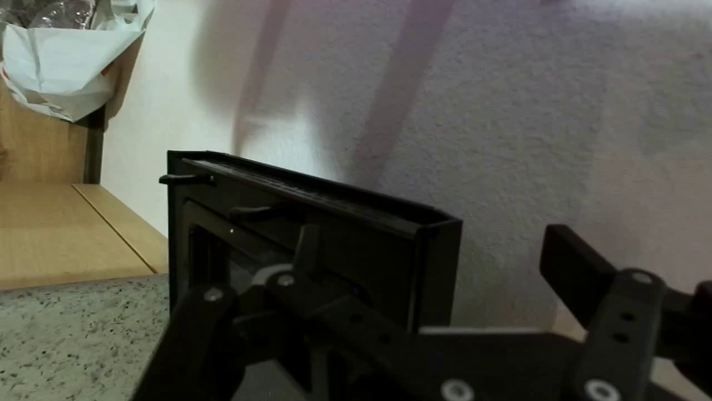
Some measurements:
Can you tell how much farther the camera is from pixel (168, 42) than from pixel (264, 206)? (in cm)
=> 42.5
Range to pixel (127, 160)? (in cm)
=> 81.9
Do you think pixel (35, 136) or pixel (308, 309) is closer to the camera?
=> pixel (308, 309)
